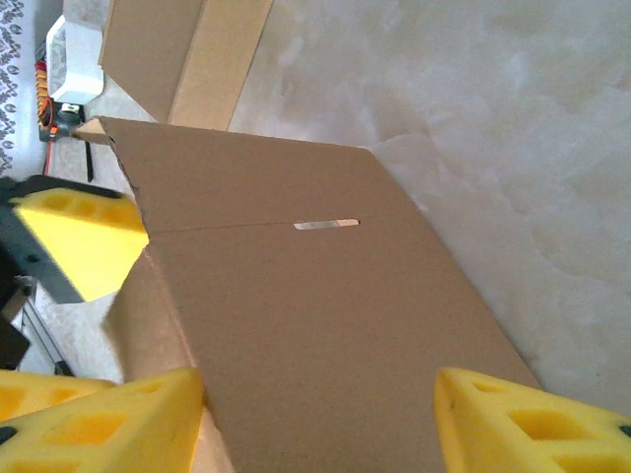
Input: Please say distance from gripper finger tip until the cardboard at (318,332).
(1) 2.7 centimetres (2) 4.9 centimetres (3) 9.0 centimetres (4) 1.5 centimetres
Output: 1
